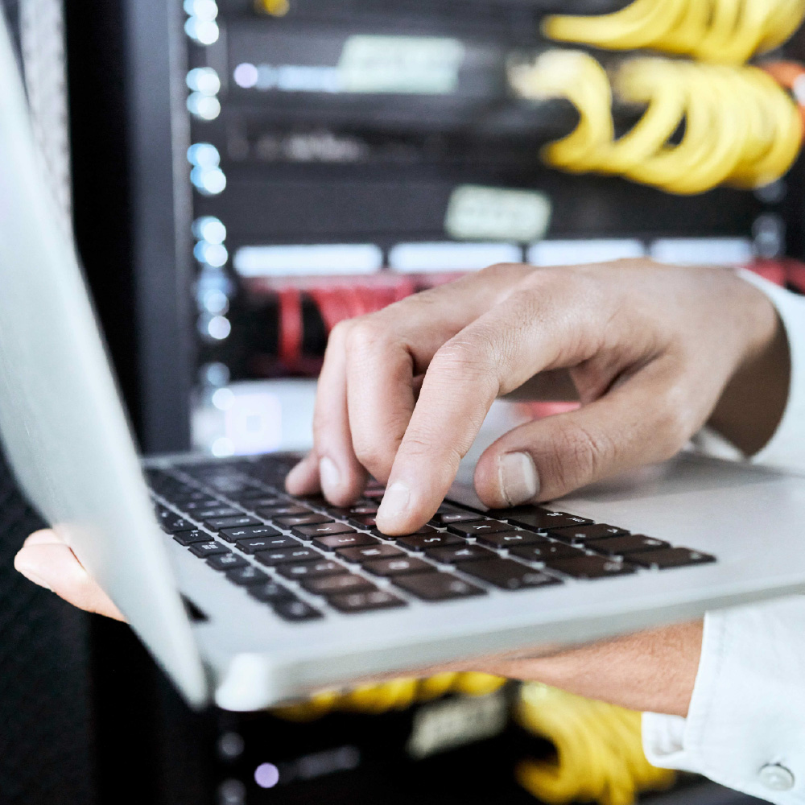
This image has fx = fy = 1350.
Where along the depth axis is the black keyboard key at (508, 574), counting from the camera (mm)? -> Roughly 339 mm.
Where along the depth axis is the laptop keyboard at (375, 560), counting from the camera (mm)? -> Roughly 352 mm.
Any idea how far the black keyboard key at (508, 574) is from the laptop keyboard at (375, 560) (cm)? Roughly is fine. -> Roughly 4 cm.
